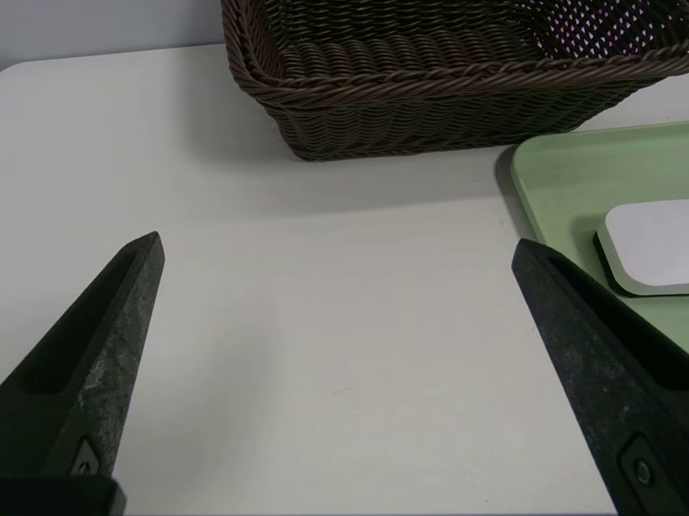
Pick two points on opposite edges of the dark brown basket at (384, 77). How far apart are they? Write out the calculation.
Physical span ~ 25.9 cm
Edge pixels: (235, 80), (659, 80)
Span in pixels = 659 - 235 = 424 px
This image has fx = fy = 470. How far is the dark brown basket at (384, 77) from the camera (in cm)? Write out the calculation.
Distance = focal length * physical span / span in pixels = 470 * 25.9 / 424 = 28.7 cm
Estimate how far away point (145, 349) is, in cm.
29.7
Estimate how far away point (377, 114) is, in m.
0.30
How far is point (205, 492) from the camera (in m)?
0.26
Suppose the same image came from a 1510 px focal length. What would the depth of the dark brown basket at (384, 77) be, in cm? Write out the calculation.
Distance = focal length * physical span / span in pixels = 1510 * 25.9 / 424 = 92.2 cm
